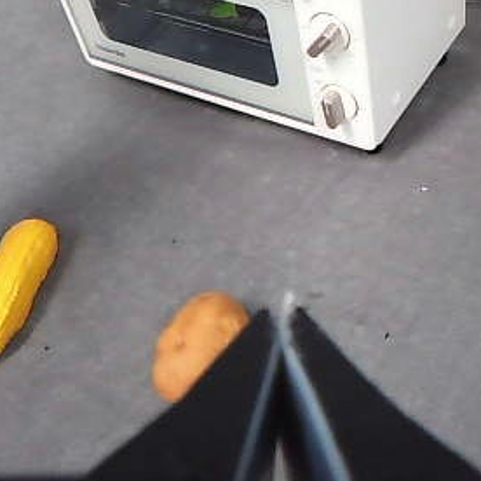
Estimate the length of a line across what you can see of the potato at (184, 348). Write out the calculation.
True size ≈ 8.6 cm
Endpoints: (153, 384), (231, 296)
Apparent size = √((231 - 153)² + (384 - 296)²) = 118 px
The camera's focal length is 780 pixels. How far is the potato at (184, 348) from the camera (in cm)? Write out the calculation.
Distance from the camera = focal length · true size / apparent size = 780 · 8.6 / 118 = 56.8 cm
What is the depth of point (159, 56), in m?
0.80
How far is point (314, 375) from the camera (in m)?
0.10
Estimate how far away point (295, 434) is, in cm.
10.6
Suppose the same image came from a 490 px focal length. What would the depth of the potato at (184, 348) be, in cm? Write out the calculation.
Distance from the camera = focal length · true size / apparent size = 490 · 8.6 / 118 = 35.7 cm
